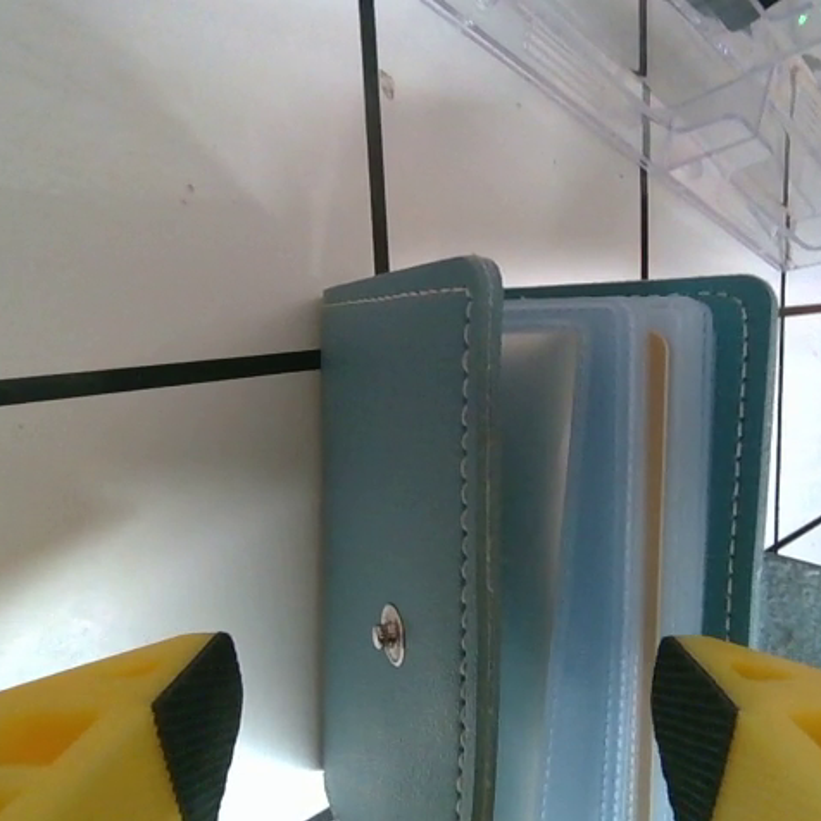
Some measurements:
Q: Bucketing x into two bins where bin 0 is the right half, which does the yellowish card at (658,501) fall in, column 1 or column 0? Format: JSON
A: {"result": "column 0"}
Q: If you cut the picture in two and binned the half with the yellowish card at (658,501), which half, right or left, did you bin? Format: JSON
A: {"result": "right"}
